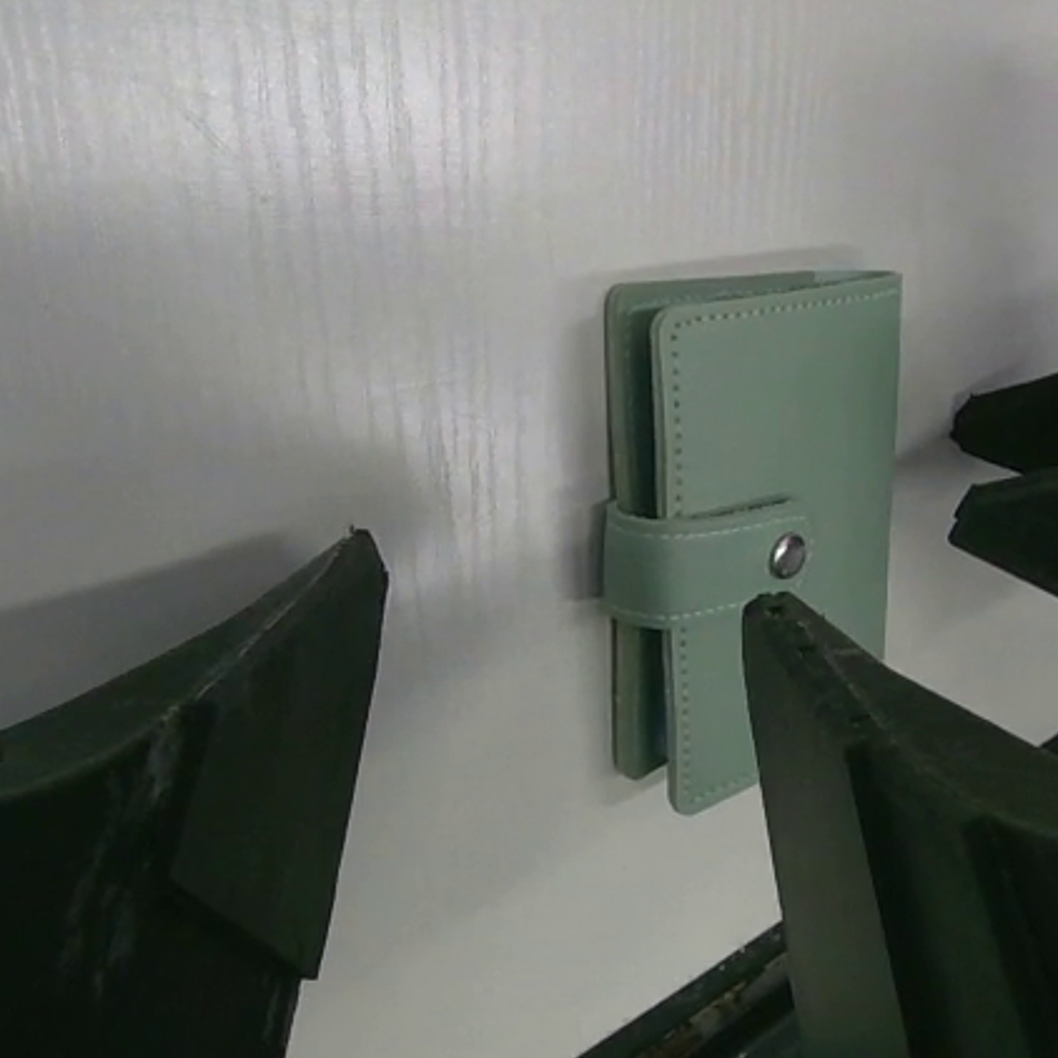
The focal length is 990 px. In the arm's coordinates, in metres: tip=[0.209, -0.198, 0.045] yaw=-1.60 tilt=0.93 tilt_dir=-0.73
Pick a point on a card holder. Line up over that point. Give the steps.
Card holder: pixel (753, 389)
Where the gripper would land: (453, 569)
Offset right in the image: about 0.056 m
Offset up in the image: about 0.029 m
Image right, in the arm's axes = (cos(yaw), sin(yaw)) = (cos(-1.60), sin(-1.60)) = (-0.029, -1.000)
Image up, in the arm's axes = (-sin(yaw), cos(yaw)) = (1.000, -0.029)
Move = offset right * image right + offset up * image up = 0.056 * (-0.029, -1.000) + 0.029 * (1.000, -0.029) = (0.027, -0.057) m
New position = tip + move = (0.209, -0.198) + (0.027, -0.057) = (0.236, -0.255) m
Length of the move = sqrt(0.027^2 + (-0.057)^2) = 0.063 m
Lined up to begin with (within 0.02 m)? 0.063 >= 0.02, so no
